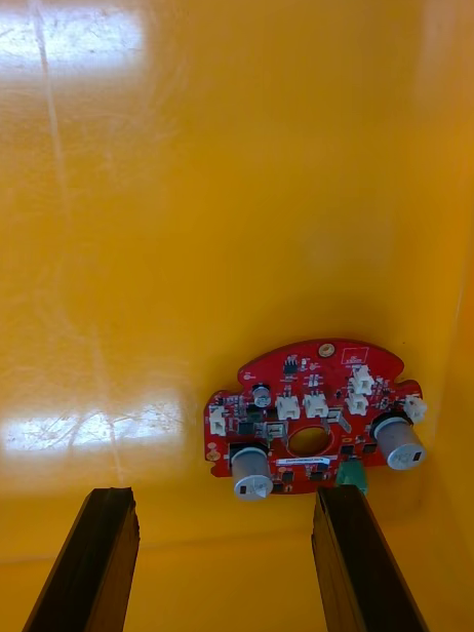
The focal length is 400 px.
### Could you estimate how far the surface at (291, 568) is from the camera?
about 19.7cm

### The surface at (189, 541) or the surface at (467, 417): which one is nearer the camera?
the surface at (467, 417)

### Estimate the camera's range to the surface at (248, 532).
about 20.7cm

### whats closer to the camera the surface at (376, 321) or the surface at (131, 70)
the surface at (131, 70)

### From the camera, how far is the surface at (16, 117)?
about 12.3cm

